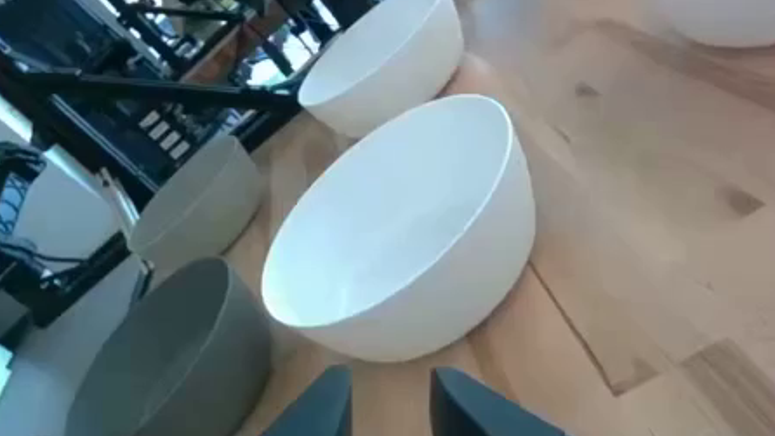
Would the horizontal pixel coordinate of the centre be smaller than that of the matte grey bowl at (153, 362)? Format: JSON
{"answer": "no"}

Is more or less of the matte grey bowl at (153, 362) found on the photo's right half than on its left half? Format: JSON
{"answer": "less"}

